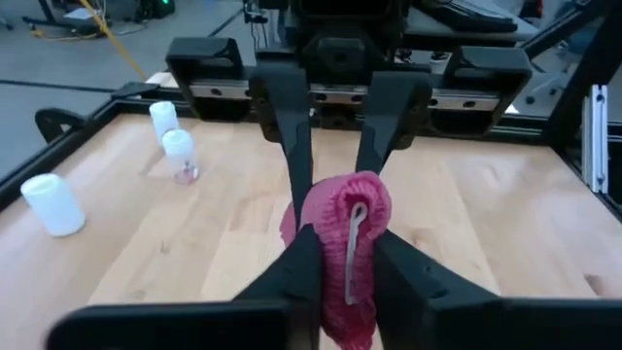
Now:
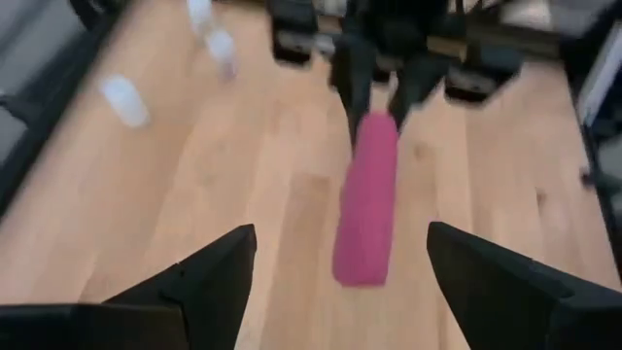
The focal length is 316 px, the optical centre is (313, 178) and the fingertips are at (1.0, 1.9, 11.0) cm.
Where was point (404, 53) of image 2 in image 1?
[364, 81]
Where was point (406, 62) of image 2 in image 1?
[368, 89]
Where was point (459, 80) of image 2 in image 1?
[441, 100]
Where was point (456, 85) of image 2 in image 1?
[438, 105]
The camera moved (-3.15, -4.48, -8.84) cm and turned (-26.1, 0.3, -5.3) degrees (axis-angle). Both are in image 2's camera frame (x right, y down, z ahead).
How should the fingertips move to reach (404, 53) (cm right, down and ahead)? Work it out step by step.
Match in image 1: (364, 81)
Lens distortion: small
Without the rotation = (364, 81) rotated by (26.1, -0.3, 5.3) degrees = (397, -110)
Parallax in y = -110 − 53 = -163 px
Pixels from centre = -110 − 178 = -288 px
Depth = (focal length × move down − pixels from centre × move ahead) ÷ parallax = (316 × (-4.48) − (-288) × (-8.84)) ÷ (-163) = (-1415.68 − 2545.92) ÷ (-163) = -3961.6 ÷ (-163) = 24.3 cm
Right of the camera = (x − centre x) × depth ÷ focal length = (404 − 313) × 24.3 ÷ 316 = 7.0 cm
Down from the camera = (y − centre y) × depth ÷ focal length = (53 − 178) × 24.3 ÷ 316 = -9.6 cm
Offset = (right, down, depth) − fingertips = (7.0, -9.6, 24.3) − (1.0, 1.9, 11.0) = (6.0, -11.5, 13.3) cm
Between the fingers? no
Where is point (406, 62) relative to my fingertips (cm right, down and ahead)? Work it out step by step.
Match in image 1: (368, 89)
Lens distortion: small
Without the rotation = (368, 89) rotated by (26.1, -0.3, 5.3) degrees = (400, -96)
Parallax in y = -96 − 62 = -158 px
Pixels from centre = -96 − 178 = -274 px
Depth = (focal length × move down − pixels from centre × move ahead) ÷ parallax = (316 × (-4.48) − (-274) × (-8.84)) ÷ (-158) = (-1415.68 − 2422.16) ÷ (-158) = -3837.84 ÷ (-158) = 24.3 cm
Right of the camera = (x − centre x) × depth ÷ focal length = (406 − 313) × 24.3 ÷ 316 = 7.2 cm
Down from the camera = (y − centre y) × depth ÷ focal length = (62 − 178) × 24.3 ÷ 316 = -8.9 cm
Offset = (right, down, depth) − fingertips = (7.2, -8.9, 24.3) − (1.0, 1.9, 11.0) = (6.2, -10.8, 13.3) cm
Between the fingers? no
